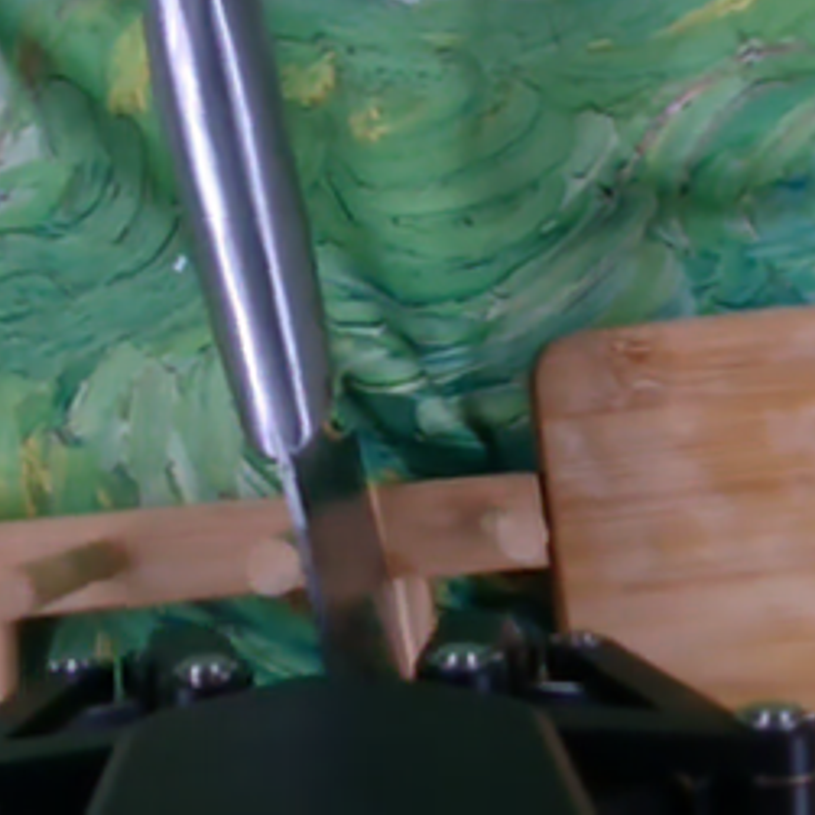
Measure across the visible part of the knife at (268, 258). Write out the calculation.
Actual span ≈ 2.1 cm
Opposite edges: (198, 274), (309, 249)
Apparent span = √((309 − 198)² + (274 − 249)²) = 114 px
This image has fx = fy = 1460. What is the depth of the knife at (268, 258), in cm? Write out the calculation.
Distance = focal length × actual span / apparent span = 1460 × 2.1 / 114 = 26.9 cm
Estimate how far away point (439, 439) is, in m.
0.348
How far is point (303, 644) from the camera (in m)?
0.344
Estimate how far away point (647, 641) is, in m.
0.330
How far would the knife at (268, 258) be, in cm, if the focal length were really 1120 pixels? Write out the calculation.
Distance = focal length × actual span / apparent span = 1120 × 2.1 / 114 = 20.6 cm
